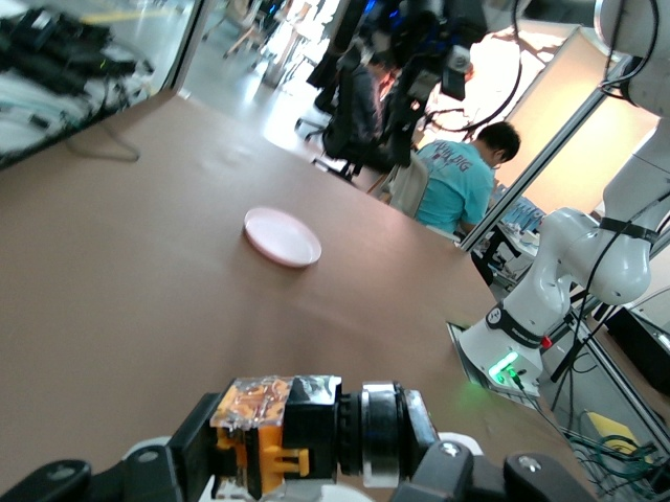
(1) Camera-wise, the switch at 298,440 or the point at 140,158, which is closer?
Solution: switch at 298,440
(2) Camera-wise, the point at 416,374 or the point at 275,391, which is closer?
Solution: point at 275,391
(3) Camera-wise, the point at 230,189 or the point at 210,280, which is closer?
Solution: point at 210,280
